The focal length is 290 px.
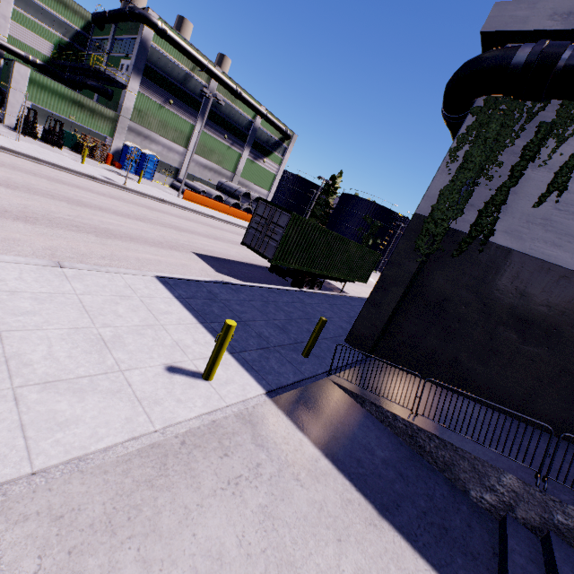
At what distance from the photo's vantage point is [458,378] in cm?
859

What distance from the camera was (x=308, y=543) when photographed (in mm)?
3355

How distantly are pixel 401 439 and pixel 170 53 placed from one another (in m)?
39.7

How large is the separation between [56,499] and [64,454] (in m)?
0.46

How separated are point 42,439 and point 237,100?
43.4m

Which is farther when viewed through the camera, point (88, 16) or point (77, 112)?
point (88, 16)

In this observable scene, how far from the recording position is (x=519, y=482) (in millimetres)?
4980

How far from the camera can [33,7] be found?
32719mm

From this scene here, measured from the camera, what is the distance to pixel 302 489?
3996 mm

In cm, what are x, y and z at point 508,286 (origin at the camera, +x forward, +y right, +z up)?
(803, 621, 1)

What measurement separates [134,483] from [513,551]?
548 cm

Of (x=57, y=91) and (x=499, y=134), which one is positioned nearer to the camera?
(x=499, y=134)

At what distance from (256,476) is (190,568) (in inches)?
50.5

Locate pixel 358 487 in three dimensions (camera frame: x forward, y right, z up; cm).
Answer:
(445, 111, -311)

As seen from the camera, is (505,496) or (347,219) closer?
(505,496)

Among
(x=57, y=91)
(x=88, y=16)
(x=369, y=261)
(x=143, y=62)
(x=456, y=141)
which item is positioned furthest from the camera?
(x=88, y=16)

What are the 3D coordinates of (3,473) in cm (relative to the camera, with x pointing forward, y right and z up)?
(271, -268, -176)

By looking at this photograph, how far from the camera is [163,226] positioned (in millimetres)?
15859

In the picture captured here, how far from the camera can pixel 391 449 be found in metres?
5.70

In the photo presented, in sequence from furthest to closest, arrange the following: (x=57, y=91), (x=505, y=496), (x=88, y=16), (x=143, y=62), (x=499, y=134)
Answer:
(x=88, y=16) > (x=143, y=62) > (x=57, y=91) > (x=499, y=134) > (x=505, y=496)

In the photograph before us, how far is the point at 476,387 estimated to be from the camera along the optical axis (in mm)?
8312

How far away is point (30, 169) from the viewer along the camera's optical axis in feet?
48.3

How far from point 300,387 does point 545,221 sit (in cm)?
783
